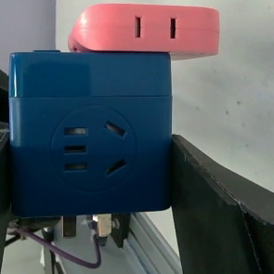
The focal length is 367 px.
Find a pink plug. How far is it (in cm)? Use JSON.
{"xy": [148, 30], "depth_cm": 12.5}
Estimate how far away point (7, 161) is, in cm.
12.9
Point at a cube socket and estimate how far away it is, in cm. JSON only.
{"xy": [89, 140], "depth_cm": 12.7}
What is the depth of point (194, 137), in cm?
32.6
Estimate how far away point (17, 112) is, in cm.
12.5
